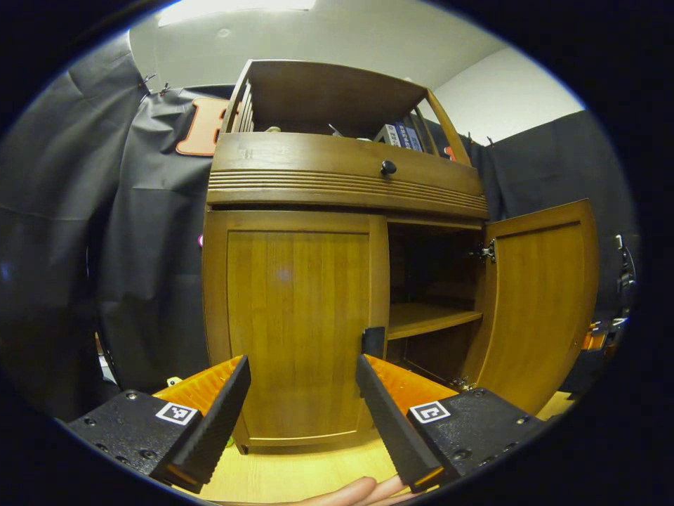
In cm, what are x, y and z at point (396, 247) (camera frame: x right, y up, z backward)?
(19.5, 2.0, -71.8)

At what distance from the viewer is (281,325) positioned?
0.27m

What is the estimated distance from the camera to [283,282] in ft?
0.92

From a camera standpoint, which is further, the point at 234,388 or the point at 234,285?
the point at 234,285

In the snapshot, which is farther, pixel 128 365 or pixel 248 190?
pixel 128 365

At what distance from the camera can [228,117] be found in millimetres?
303

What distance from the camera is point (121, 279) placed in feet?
1.27

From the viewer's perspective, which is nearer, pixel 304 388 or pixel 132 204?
pixel 304 388

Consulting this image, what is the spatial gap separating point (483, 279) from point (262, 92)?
0.83 meters

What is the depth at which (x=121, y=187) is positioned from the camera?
1.264 ft

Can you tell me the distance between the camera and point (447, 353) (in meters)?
0.50

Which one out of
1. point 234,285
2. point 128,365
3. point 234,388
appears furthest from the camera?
point 128,365

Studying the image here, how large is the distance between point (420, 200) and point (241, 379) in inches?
14.47

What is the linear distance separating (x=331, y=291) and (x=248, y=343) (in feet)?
0.46

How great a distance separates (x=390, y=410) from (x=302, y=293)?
223 millimetres

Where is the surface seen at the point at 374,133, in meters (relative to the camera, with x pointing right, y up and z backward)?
(0.165, 0.526, -0.757)

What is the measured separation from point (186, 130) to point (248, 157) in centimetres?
57.5

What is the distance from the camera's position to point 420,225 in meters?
0.39

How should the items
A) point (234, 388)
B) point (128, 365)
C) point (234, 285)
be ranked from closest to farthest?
point (234, 388) < point (234, 285) < point (128, 365)

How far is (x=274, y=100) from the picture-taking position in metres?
0.55

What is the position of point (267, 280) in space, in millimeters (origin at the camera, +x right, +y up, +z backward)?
(-88, -41, -276)

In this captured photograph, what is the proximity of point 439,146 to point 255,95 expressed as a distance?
2.670 ft

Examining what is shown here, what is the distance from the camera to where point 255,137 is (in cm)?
29.8
